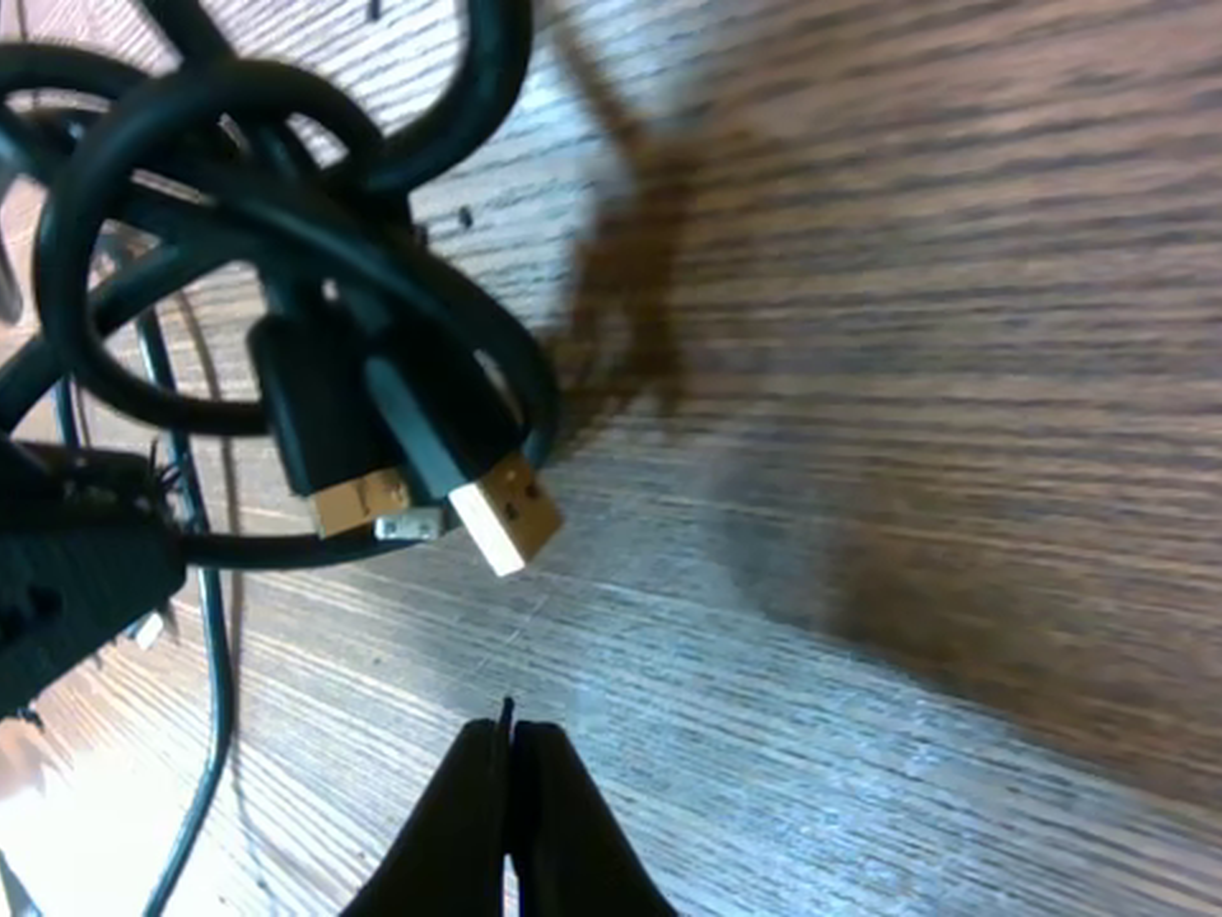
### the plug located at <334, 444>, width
The plug located at <334, 444> is roughly 1.1cm across.

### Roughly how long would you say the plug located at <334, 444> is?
From one end to the other, the plug located at <334, 444> is roughly 2.5cm.

